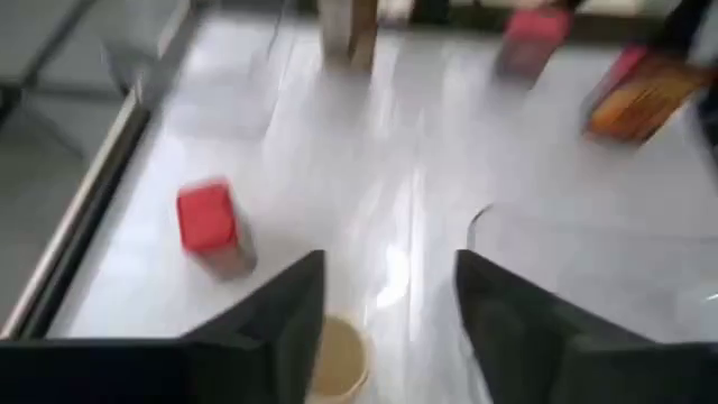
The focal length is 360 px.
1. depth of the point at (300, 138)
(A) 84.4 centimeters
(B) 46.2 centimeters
(B)
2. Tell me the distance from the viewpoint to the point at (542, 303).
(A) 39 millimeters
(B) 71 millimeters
(B)
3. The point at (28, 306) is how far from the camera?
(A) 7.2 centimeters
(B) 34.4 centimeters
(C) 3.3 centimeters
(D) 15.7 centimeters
(B)
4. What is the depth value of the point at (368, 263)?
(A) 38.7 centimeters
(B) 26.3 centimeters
(A)
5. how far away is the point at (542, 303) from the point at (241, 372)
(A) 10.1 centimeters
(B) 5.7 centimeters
(B)
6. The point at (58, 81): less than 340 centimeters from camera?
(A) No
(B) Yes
(B)
